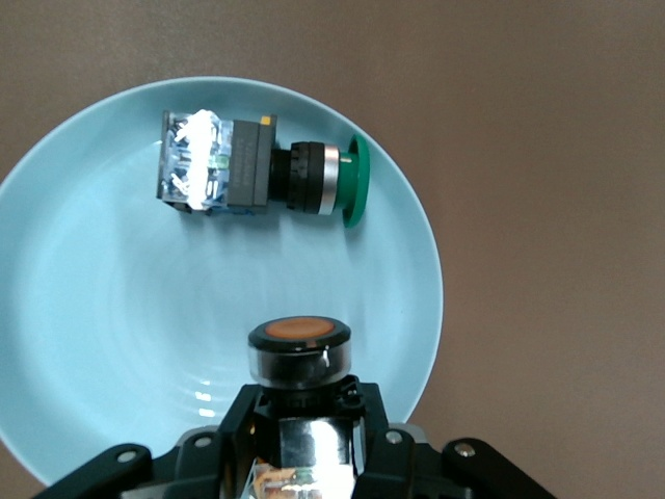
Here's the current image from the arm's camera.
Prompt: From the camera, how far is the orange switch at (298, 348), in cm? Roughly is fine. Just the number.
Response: 13

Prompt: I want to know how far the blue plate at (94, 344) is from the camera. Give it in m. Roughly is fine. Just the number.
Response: 0.16

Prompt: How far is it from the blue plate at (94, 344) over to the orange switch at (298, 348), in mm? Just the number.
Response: 94

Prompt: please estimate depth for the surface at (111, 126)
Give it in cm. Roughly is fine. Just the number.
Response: 15

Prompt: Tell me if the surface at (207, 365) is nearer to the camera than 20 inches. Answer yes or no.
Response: Yes.

